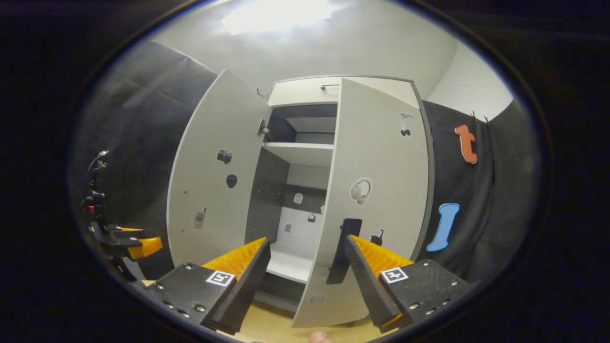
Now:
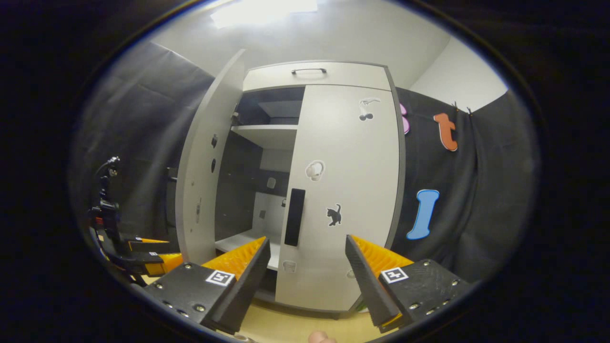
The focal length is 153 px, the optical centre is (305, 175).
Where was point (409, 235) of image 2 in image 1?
[429, 247]
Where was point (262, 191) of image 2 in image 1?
[288, 206]
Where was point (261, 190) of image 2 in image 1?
[287, 205]
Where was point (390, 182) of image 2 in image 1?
[421, 202]
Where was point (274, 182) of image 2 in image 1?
[301, 197]
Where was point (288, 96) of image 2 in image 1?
[316, 111]
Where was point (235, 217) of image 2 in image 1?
[262, 232]
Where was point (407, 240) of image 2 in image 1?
[427, 252]
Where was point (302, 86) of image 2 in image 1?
[334, 103]
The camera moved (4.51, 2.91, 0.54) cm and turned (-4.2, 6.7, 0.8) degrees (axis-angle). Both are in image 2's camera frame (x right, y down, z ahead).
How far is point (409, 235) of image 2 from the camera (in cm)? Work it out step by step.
Same point in image 1: (429, 247)
Lens distortion: too large to triangulate
Depth: about 65.2 cm
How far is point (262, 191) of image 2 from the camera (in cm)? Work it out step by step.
Same point in image 1: (288, 206)
Lens distortion: small
With the camera's turn undone = (288, 206) rotated by (4.2, -6.7, -0.8) degrees = (270, 195)
Disparity in x = 270 - 262 = 8 px, too small to triangulate
Depth: about 71.2 cm
